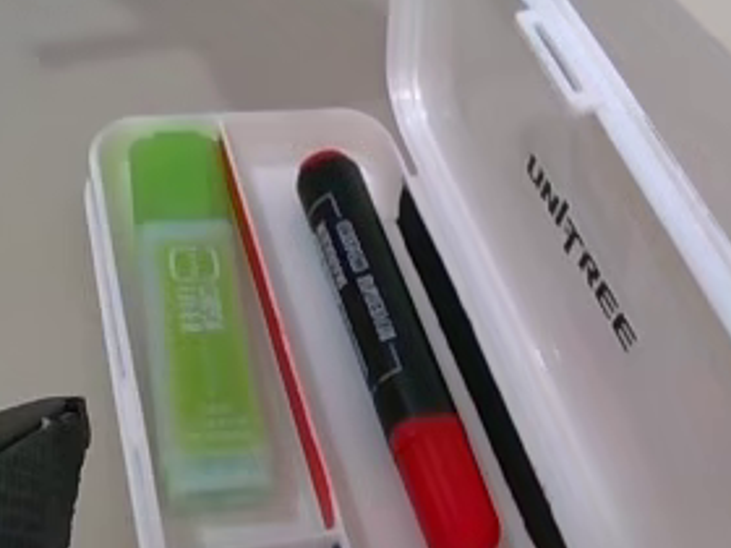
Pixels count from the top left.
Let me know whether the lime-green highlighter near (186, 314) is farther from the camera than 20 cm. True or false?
true

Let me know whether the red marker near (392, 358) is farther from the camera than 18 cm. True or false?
true

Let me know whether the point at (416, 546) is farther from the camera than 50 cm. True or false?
false

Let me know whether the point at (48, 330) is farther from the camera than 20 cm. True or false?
true

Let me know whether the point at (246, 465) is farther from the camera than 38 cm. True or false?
false

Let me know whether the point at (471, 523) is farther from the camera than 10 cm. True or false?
true

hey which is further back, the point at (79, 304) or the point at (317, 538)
the point at (79, 304)

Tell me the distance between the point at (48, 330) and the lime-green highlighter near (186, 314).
approximately 4.1 cm

